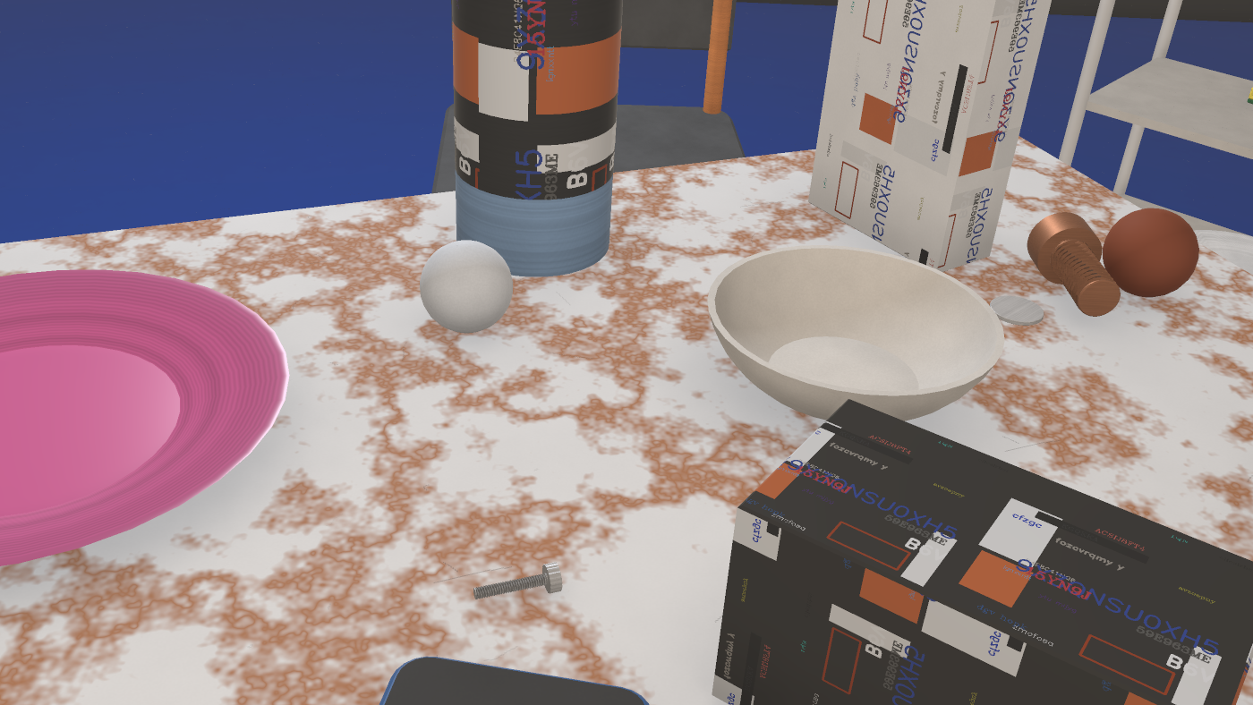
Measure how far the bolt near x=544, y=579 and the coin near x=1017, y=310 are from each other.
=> I get 0.290 metres.
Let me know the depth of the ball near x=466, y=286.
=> Approximately 0.508 metres.
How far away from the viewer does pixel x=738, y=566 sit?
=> Maybe 0.337 metres.
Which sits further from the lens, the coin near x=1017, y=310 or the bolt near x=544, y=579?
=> Probably the coin.
